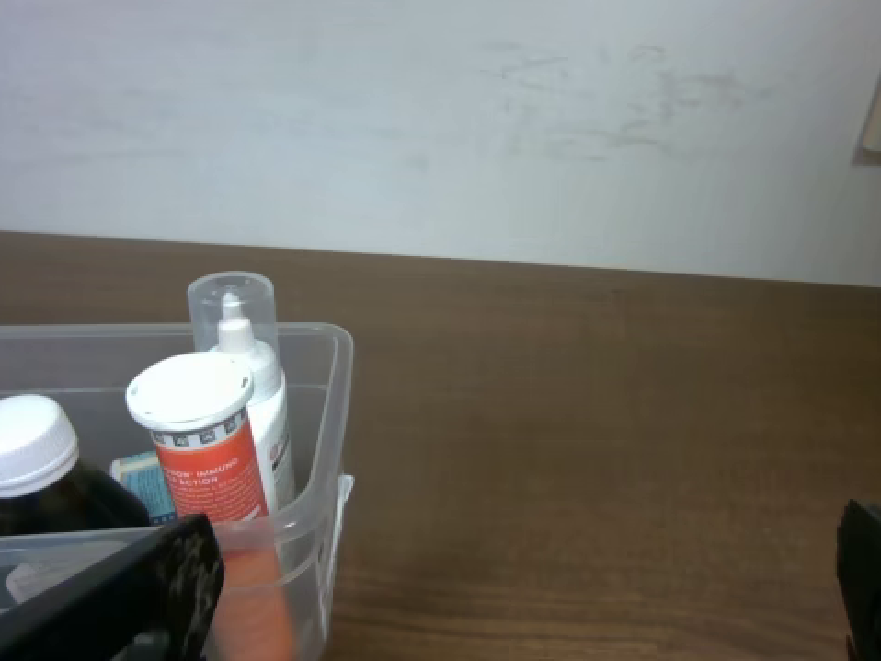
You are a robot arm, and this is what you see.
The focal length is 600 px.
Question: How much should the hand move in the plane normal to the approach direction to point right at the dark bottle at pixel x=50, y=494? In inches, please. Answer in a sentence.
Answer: In the gripper frame, pointing the fingers straight at the dark bottle at pixel x=50, y=494 calls for a shift of 6.0 inches left and 2.4 inches down.

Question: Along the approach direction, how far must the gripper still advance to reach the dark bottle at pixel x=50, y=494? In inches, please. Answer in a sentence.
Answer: The along-axis distance from the fingertips to the dark bottle at pixel x=50, y=494 works out to 3.3 inches.

